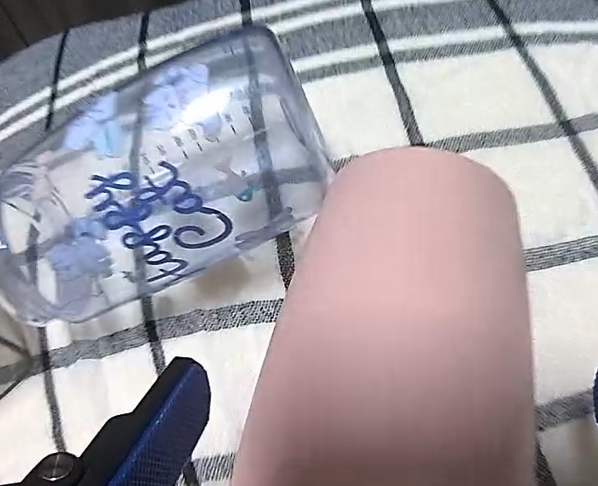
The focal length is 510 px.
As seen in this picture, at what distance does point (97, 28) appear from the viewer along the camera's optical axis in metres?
0.289

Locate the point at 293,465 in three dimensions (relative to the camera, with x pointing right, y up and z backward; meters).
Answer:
(-0.003, -0.043, -0.091)

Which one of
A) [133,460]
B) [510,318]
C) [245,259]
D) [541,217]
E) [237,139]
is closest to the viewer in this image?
[133,460]

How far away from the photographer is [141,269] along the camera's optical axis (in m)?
0.151

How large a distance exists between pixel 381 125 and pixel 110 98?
11.0 centimetres

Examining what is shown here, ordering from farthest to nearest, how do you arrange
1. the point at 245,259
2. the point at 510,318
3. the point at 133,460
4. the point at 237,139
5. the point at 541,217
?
the point at 245,259 → the point at 541,217 → the point at 237,139 → the point at 510,318 → the point at 133,460

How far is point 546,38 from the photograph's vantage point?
0.205 metres

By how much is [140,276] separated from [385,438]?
9.5cm

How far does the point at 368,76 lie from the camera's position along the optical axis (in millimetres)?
216

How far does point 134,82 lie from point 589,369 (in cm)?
17.1

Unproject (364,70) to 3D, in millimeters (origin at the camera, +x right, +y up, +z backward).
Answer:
(28, 78, -218)

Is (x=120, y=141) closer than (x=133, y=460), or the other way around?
(x=133, y=460)

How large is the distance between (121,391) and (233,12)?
19.9cm

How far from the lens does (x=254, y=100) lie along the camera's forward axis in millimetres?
136

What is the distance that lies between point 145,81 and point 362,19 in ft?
0.441

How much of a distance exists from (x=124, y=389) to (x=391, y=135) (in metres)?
0.145

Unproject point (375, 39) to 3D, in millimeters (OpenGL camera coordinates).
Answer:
(34, 97, -225)

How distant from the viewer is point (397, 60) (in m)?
0.216

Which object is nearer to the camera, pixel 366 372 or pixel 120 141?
pixel 366 372

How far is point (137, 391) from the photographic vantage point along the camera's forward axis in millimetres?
178

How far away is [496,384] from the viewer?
96 millimetres

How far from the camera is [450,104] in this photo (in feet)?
0.654

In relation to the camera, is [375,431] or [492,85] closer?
[375,431]
